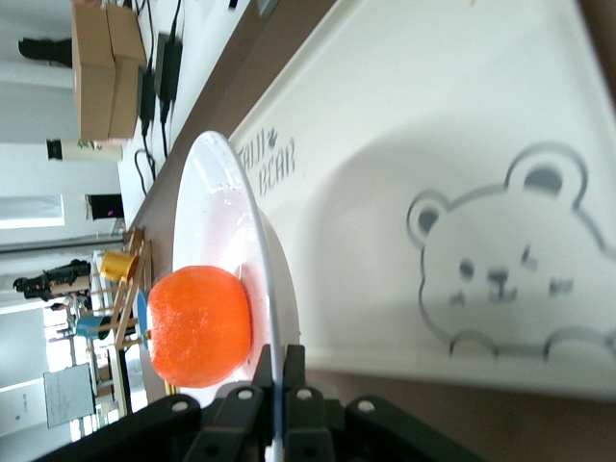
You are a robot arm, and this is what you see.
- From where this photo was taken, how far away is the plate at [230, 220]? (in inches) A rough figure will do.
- 9 inches.
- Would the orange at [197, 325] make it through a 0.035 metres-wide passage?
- No.
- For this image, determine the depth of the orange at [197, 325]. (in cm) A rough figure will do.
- 20 centimetres.
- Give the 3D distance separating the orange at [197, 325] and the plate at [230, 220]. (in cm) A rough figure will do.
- 6 centimetres.
